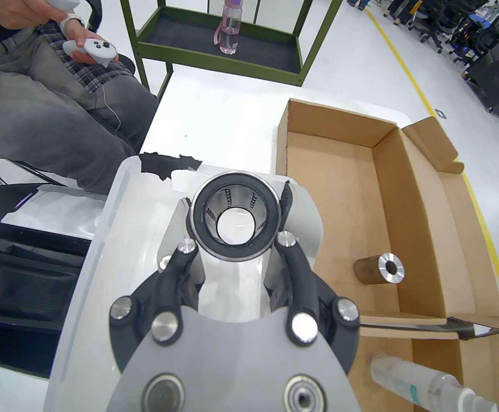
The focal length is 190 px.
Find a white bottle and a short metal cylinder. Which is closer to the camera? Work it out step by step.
White bottle: at (413, 384), depth ≈ 16.2 cm
Short metal cylinder: at (380, 269), depth ≈ 22.8 cm
Depths: 16.2 < 22.8
Closer to the camera: white bottle
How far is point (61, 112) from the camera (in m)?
0.36
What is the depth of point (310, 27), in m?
1.91
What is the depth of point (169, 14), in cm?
81.3
